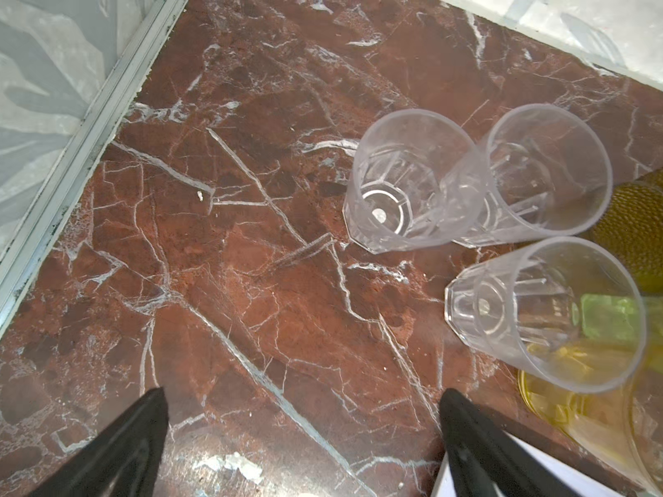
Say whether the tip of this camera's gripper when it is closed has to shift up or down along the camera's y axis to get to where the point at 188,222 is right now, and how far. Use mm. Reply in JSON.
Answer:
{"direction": "up", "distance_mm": 73}

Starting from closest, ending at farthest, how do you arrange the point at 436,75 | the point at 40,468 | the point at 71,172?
the point at 40,468
the point at 71,172
the point at 436,75

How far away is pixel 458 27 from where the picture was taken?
0.315 metres

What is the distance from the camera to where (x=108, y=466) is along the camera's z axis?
6.2 cm

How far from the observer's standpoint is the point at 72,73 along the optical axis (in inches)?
10.32

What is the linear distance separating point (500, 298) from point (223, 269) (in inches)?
8.13

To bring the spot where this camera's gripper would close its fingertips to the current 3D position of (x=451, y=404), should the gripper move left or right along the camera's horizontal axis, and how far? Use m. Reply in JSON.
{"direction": "right", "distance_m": 0.047}

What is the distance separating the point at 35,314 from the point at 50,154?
163 millimetres

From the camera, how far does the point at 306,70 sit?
0.282 metres

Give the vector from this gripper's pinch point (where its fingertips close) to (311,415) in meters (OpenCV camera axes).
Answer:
(-0.008, 0.079, 0.137)

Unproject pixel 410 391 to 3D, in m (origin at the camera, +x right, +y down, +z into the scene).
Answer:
(0.066, 0.113, 0.246)

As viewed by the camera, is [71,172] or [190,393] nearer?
[190,393]

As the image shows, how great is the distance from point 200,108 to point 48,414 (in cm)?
27.5

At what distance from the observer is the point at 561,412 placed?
0.220m

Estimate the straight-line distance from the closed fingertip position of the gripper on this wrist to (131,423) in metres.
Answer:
0.050

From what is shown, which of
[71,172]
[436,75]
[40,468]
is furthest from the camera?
[436,75]

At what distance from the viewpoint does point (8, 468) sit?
0.193 m

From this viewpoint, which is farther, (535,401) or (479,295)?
(535,401)

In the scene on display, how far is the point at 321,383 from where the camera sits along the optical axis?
0.236 m

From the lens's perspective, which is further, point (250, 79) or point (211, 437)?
point (250, 79)

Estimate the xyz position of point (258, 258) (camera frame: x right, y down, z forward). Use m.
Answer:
(-0.066, 0.008, 0.245)

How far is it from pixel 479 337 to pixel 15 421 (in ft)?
1.197

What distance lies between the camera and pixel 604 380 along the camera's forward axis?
0.579 ft

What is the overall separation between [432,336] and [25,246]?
0.392 m

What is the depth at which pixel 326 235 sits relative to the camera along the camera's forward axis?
257 mm

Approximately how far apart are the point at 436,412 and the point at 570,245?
15.6 cm

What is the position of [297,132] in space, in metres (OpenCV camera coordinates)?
(-0.035, -0.106, 0.270)
